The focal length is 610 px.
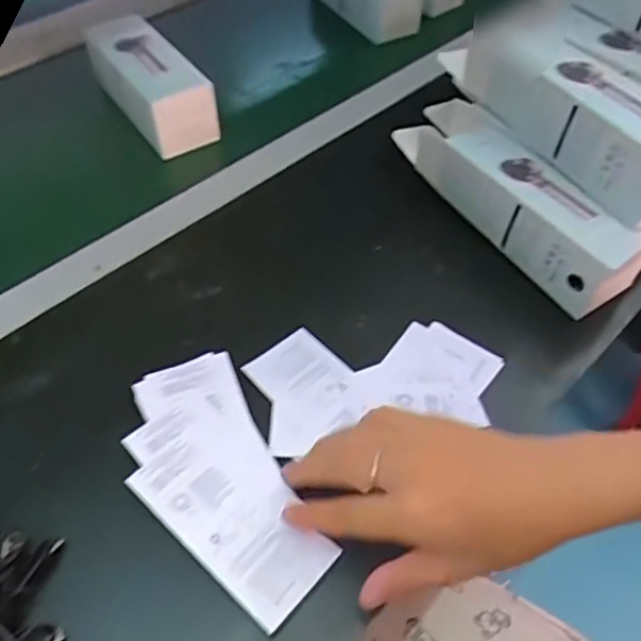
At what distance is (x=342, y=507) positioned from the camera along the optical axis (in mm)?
309

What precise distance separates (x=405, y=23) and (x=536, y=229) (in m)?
0.423

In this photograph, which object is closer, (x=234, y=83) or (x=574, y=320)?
(x=574, y=320)

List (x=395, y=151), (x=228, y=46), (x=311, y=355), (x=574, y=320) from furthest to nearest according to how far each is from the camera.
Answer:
1. (x=228, y=46)
2. (x=395, y=151)
3. (x=574, y=320)
4. (x=311, y=355)

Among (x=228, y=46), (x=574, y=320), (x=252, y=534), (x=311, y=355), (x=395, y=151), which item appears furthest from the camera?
(x=228, y=46)

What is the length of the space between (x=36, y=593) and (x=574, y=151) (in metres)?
0.438

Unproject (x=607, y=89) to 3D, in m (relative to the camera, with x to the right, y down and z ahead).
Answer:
(0.202, -0.162, 0.429)

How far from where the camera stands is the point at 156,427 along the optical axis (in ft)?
1.233

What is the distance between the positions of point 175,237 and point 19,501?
0.723 feet

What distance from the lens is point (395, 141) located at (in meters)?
0.545

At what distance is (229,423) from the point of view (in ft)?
1.248

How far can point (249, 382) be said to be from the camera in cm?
40.7

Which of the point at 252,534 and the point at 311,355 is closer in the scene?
the point at 252,534

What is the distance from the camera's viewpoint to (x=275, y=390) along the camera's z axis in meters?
0.404

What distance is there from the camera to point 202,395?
391 millimetres

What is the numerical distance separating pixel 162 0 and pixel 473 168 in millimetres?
713

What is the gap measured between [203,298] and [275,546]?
0.197 metres

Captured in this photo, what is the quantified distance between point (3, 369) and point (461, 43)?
420mm

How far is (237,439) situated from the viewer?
0.374 metres

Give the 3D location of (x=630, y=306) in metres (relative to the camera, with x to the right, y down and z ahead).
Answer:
(0.241, -0.011, 0.474)

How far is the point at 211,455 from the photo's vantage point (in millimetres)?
364

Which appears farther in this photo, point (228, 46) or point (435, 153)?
point (228, 46)

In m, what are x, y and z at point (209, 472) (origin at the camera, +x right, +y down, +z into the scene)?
(-0.065, 0.089, 0.358)
